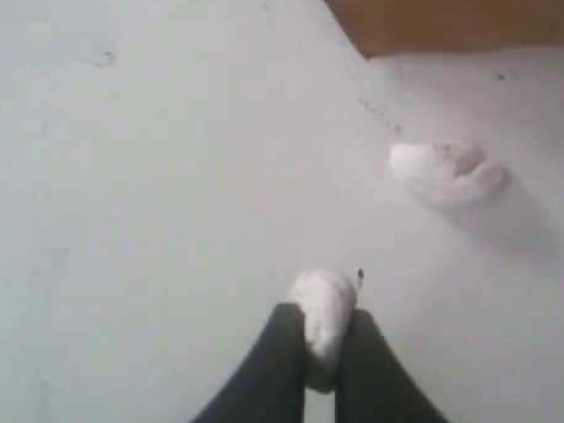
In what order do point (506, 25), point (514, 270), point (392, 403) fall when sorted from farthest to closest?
point (514, 270), point (506, 25), point (392, 403)

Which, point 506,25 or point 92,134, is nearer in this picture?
point 506,25

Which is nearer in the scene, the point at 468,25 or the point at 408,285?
the point at 468,25

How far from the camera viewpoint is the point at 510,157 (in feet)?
0.517

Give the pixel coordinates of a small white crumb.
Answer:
[323, 289]

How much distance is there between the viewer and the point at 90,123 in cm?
17.5

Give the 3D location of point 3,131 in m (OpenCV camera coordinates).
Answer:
(-0.079, -0.023, 0.179)

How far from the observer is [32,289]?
0.595 feet

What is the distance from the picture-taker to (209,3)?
0.548 feet

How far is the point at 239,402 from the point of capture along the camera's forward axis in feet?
0.273

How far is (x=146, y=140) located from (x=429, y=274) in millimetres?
87

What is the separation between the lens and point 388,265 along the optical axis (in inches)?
6.49

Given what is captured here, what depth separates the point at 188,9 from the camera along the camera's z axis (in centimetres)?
16.8

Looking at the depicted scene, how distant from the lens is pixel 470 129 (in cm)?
15.9

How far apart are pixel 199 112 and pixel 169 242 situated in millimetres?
38

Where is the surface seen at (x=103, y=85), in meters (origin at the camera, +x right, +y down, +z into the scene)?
(-0.050, -0.036, 0.173)

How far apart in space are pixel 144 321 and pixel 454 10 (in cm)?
11.8

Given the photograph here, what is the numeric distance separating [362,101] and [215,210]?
51mm
